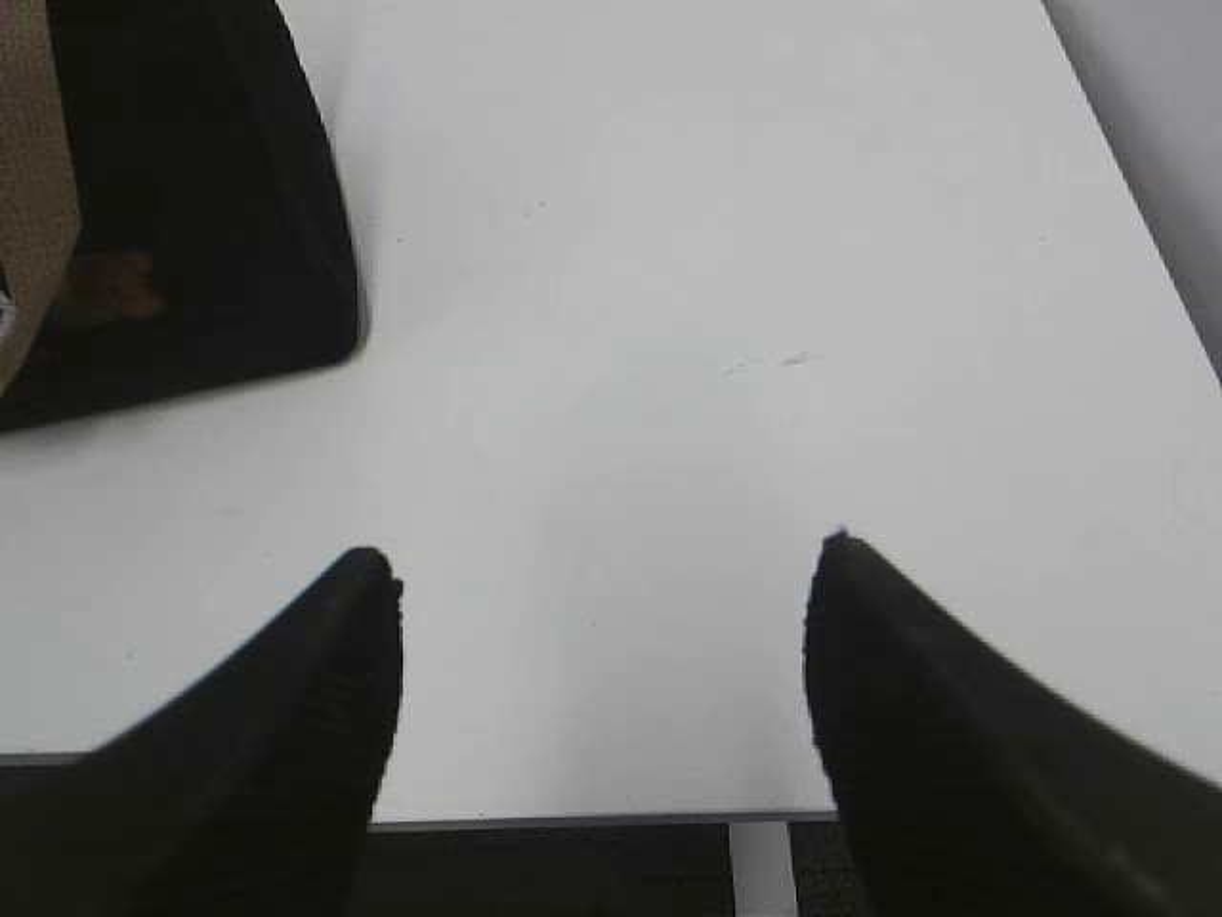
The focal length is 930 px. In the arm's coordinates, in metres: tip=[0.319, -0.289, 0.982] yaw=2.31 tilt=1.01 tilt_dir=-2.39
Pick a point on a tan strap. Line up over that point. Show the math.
Tan strap: pixel (41, 220)
Going straight down, the gripper lands at: (608, 875)
Offset right in the image ≈ -0.183 m
Offset up in the image ≈ 0.183 m
Image right, in the arm's axes = (cos(yaw), sin(yaw)) = (cos(2.31), sin(2.31)) = (-0.674, 0.739)
Image up, in the arm's axes = (-sin(yaw), cos(yaw)) = (-0.739, -0.674)
Move = offset right × image right + offset up × image up = -0.183 × (-0.674, 0.739) + 0.183 × (-0.739, -0.674) = (-0.012, -0.259) m
Goal = tip + move = (0.319, -0.289) + (-0.012, -0.259) = (0.307, -0.548) m
Length of the move = √((-0.012)² + (-0.259)²) = 0.259 m
Lined up already (within 0.02 m)? 0.259 ≥ 0.02, so no
